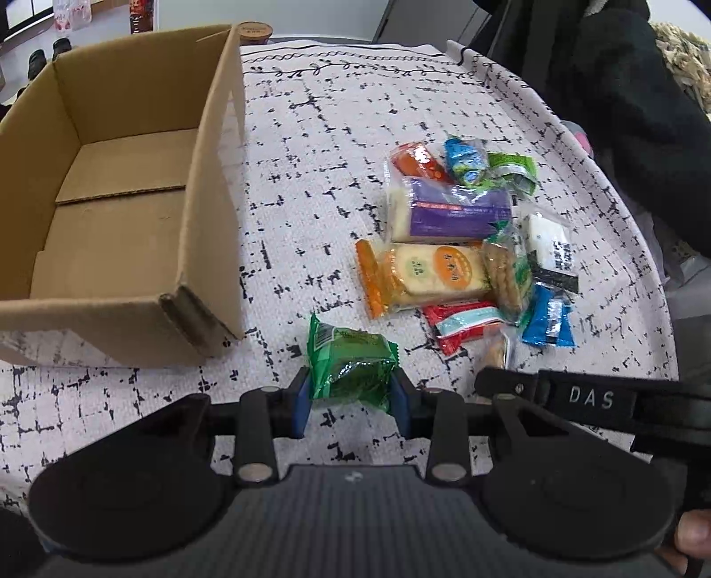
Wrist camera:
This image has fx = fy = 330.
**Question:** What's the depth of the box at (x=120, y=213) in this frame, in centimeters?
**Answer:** 18.5 centimeters

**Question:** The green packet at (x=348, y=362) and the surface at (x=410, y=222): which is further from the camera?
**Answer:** The surface at (x=410, y=222)

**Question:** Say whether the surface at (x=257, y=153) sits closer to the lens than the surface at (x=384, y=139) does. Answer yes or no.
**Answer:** Yes

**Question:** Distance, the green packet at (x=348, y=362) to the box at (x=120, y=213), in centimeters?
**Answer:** 18.7 centimeters

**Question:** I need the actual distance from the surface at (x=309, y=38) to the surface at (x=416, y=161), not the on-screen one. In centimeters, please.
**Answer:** 127.7 centimeters

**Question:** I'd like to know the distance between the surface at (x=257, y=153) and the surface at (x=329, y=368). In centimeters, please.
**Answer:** 18.6 centimeters

